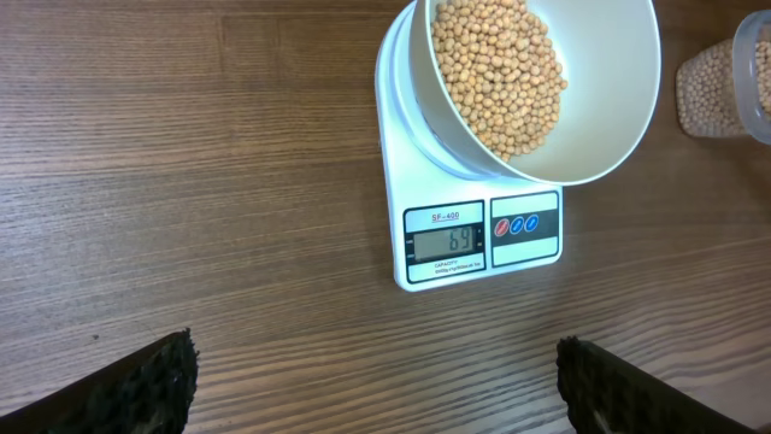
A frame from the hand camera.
if the hand moves 400 millimeters straight ahead, does it still fall short of the white kitchen scale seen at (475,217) No
Where does the white bowl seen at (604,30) lie vertically with respect to the gripper's line of approach, according to the wrist camera? I need it in millimeters. No need to be exact. Leave out the unit. Use signs: + is up. 71
Sideways distance, fingertips to the white bowl? I need it in millimeters. No need to be exact. Leave out the unit. Positive means right. 151
tcp to the white bowl along the approach axis, how far
I need it in millimeters. No need to be exact. Leave out the unit. 228
How far sideways must you move the gripper to be aligned with the white kitchen scale? I need it in millimeters. No need to be exact. Leave out the unit. Positive means right. 67
